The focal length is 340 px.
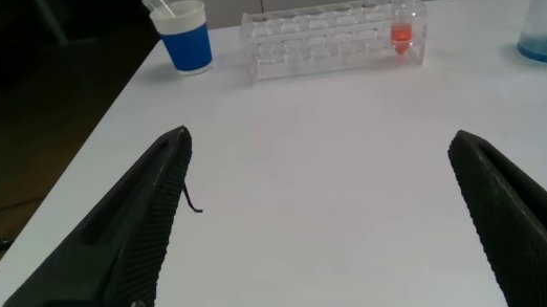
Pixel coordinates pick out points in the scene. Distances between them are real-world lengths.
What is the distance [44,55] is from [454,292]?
11.681 feet

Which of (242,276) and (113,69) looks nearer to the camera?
(242,276)

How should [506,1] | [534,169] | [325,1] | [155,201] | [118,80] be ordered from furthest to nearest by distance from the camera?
[118,80] → [325,1] → [506,1] → [534,169] → [155,201]

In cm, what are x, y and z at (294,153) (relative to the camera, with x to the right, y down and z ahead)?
(2.2, 0.0, 34.7)

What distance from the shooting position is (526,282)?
7.7 centimetres

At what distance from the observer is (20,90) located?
248.6 cm

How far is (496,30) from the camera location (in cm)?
48.9

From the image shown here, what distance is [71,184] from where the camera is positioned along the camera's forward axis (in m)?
0.364

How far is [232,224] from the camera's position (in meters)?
0.290

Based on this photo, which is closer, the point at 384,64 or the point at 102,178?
the point at 102,178

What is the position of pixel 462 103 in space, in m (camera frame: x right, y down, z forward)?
(0.212, -0.057, 0.369)

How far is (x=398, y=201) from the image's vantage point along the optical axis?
28.0 cm

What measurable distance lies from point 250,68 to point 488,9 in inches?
16.55

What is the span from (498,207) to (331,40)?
15.09 inches

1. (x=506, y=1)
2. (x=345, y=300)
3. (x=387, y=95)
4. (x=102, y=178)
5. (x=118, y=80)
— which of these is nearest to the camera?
(x=345, y=300)

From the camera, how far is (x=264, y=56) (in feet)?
1.481

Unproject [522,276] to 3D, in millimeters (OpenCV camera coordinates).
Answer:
(60, 30, 79)

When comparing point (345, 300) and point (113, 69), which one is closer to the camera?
point (345, 300)

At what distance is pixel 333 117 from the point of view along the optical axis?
38.4 cm

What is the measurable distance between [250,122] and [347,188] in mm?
154

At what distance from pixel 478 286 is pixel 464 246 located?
0.101ft

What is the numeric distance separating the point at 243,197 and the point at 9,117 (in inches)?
98.33

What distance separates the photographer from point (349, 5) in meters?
0.466
